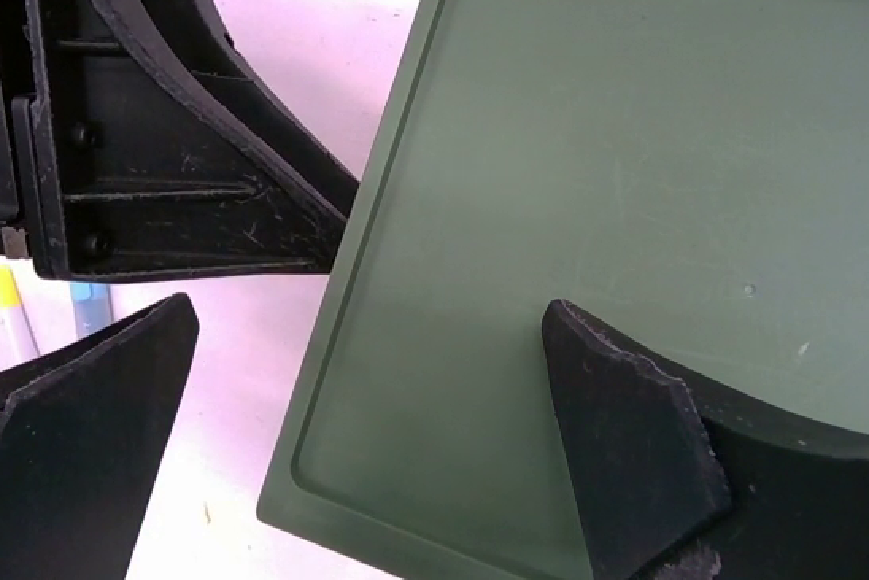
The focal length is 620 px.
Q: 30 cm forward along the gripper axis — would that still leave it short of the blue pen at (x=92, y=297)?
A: no
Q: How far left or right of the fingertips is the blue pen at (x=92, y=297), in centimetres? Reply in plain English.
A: I need to move sideways to line up with the blue pen at (x=92, y=297), and the move is 19.6 cm left.
